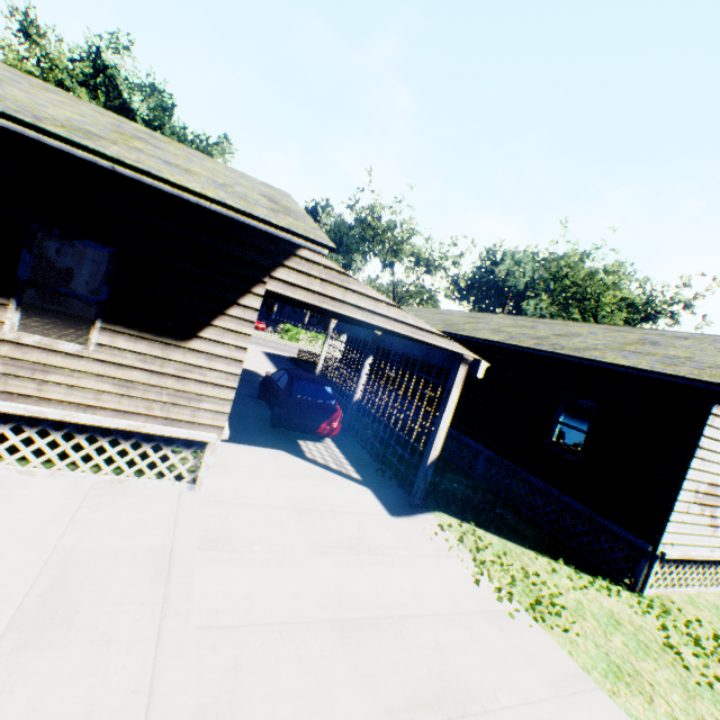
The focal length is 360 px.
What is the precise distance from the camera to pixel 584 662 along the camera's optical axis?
507 cm

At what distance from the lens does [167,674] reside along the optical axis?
3258mm

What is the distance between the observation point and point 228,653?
143 inches

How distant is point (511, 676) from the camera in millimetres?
4418

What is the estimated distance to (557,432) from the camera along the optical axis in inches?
806

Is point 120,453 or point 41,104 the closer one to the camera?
point 41,104

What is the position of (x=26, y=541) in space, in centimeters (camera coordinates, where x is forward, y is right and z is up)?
(418, -388, -211)

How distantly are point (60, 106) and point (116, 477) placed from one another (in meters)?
6.07

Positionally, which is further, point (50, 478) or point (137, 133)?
point (137, 133)

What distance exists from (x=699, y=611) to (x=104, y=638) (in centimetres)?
1083

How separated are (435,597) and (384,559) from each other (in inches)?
37.9

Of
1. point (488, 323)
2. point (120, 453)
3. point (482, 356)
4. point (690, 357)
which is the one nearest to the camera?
point (120, 453)

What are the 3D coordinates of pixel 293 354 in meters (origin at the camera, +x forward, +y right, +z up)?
(30.69, -5.71, 0.43)

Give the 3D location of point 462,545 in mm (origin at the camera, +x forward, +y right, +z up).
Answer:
(7305, 2089, -3755)

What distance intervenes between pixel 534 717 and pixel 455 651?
0.96m

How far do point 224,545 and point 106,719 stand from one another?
2345mm

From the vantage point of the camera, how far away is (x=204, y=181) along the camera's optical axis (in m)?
5.25

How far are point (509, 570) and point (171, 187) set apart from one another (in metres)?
8.32

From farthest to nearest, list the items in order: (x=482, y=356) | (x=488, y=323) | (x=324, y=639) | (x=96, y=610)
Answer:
(x=488, y=323) → (x=482, y=356) → (x=324, y=639) → (x=96, y=610)

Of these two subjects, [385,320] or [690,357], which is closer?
[385,320]

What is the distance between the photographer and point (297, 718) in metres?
3.23

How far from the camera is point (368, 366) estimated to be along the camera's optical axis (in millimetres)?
12547

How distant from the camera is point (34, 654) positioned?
3094mm
